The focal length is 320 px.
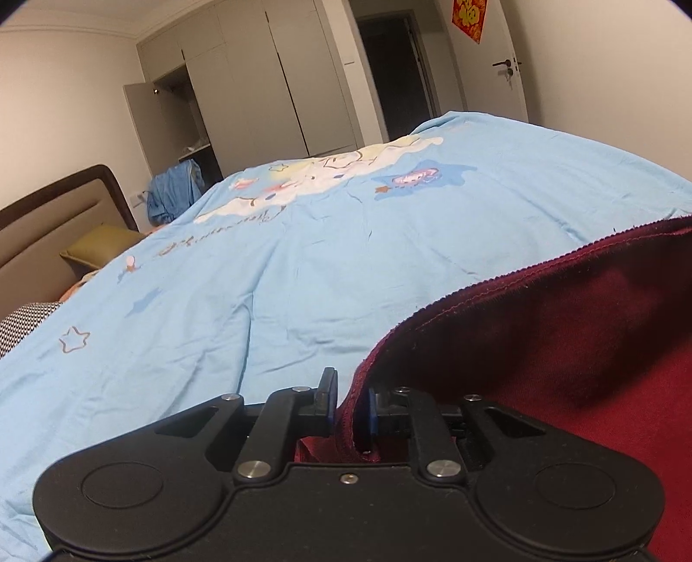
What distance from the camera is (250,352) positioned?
0.34 metres

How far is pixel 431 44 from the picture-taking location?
2.86 m

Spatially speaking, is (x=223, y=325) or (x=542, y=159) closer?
(x=223, y=325)

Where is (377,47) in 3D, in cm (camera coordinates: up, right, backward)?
(321.0, 29.7, -321.1)

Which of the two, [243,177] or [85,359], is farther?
[243,177]

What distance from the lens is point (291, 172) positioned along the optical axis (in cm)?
131.2

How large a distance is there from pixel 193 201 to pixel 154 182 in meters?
0.44

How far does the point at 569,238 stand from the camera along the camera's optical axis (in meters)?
0.35

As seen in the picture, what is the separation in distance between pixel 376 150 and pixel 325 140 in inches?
60.00

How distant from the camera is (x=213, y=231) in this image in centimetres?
85.4

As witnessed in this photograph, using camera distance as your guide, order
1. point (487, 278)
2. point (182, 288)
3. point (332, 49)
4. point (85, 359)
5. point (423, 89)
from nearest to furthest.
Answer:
point (487, 278) < point (85, 359) < point (182, 288) < point (332, 49) < point (423, 89)

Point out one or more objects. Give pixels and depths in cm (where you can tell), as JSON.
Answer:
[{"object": "bed", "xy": [303, 281], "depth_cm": 43.8}, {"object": "dark red garment", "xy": [562, 346]}]

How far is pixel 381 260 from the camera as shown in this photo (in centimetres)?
43.8

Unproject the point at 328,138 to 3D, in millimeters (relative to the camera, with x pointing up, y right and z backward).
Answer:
(1368, -219, -2512)

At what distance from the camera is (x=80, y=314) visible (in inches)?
21.27

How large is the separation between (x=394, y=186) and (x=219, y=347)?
543 mm

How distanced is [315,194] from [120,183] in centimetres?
207.1

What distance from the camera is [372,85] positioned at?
2.31 metres
